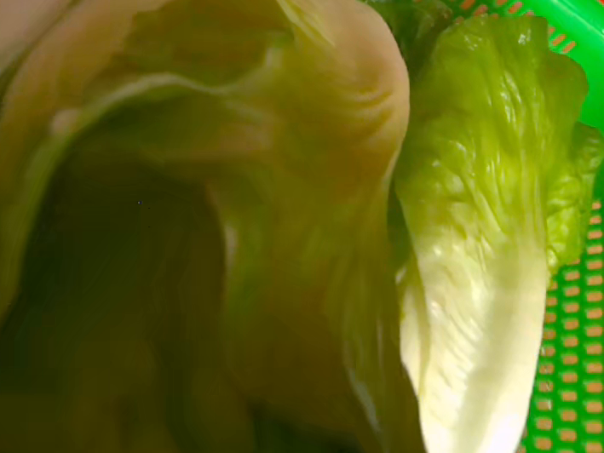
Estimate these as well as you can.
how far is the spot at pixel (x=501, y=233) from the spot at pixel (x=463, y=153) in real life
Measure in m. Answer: 0.028 meters.
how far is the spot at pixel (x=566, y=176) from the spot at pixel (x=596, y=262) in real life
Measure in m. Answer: 0.076 meters.
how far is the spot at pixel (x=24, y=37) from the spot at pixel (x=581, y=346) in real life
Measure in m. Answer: 0.233 meters.
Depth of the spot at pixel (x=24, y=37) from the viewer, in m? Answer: 0.148 meters.
